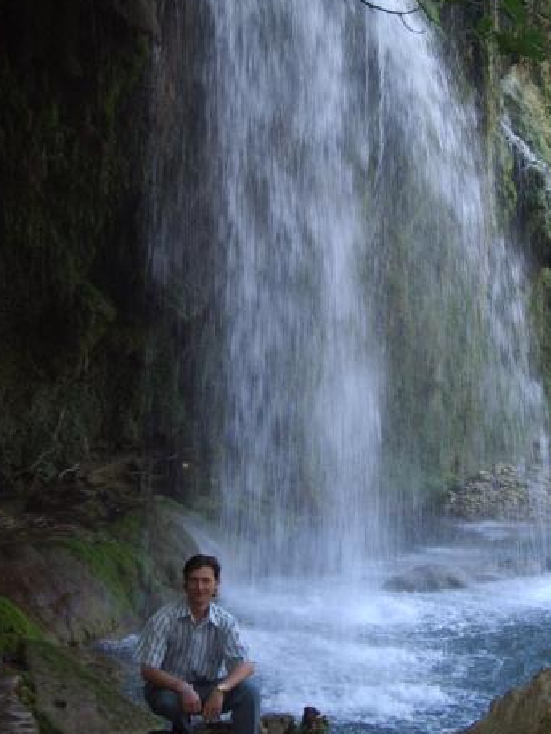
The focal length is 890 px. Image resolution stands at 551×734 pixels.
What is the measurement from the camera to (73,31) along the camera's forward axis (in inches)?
263

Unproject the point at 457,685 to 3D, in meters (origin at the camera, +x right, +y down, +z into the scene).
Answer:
(1.23, 2.16, 6.14)

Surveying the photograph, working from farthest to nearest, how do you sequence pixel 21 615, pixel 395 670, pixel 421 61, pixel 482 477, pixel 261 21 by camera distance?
pixel 482 477 > pixel 421 61 > pixel 261 21 > pixel 395 670 > pixel 21 615

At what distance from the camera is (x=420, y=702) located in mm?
5779

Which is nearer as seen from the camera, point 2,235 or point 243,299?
point 2,235

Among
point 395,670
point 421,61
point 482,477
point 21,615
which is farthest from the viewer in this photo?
point 482,477

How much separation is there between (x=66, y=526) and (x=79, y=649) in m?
2.00

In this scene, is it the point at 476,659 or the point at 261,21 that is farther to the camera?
the point at 261,21

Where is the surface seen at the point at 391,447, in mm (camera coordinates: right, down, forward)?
(1819, 1259, 14082)

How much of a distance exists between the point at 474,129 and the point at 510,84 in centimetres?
431

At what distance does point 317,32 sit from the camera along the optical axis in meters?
9.41

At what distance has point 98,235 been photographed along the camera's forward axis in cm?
824

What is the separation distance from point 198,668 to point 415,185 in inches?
377

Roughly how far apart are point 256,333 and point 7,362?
3208mm

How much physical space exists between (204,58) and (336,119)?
2.12 metres

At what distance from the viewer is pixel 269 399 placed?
1084cm

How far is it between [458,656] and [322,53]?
6.27 m

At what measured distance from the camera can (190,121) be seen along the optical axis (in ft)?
28.2

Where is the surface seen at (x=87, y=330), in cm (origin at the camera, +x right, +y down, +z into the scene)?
(-159, -31, 758)

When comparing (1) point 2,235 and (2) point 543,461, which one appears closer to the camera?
(1) point 2,235

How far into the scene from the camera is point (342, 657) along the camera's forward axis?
6.63 meters

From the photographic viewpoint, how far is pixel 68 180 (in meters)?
7.37

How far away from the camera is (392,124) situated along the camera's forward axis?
11.1 metres
